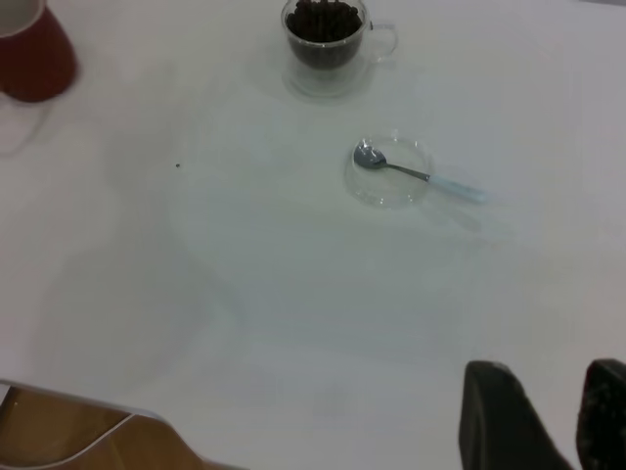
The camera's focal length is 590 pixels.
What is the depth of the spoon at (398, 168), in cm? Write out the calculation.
Real size ≈ 13.0 cm
Edge pixels: (355, 150), (479, 203)
Apparent size = sqrt((479 - 355)^2 + (203 - 150)^2) = 135 px
Depth = focal length * real size / apparent size = 590 * 13.0 / 135 = 56.8 cm
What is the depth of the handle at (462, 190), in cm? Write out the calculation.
Real size ≈ 5.5 cm
Edge pixels: (430, 180), (486, 199)
Apparent size = sqrt((486 - 430)^2 + (199 - 180)^2) = 59 px
Depth = focal length * real size / apparent size = 590 * 5.5 / 59 = 55.0 cm
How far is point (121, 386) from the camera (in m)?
0.48
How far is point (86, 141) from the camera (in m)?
0.61
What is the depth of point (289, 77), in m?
0.65
